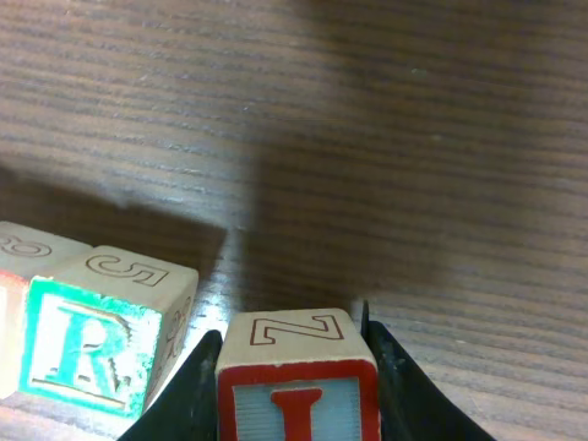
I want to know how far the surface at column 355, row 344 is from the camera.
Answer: The camera is 79 mm from the surface at column 355, row 344.
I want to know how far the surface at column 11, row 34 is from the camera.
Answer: The camera is 104 mm from the surface at column 11, row 34.
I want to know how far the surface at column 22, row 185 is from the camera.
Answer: The camera is 111 mm from the surface at column 22, row 185.
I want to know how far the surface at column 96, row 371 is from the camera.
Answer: The camera is 87 mm from the surface at column 96, row 371.
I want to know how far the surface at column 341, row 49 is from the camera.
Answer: The camera is 103 mm from the surface at column 341, row 49.
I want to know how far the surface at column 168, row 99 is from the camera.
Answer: The camera is 106 mm from the surface at column 168, row 99.
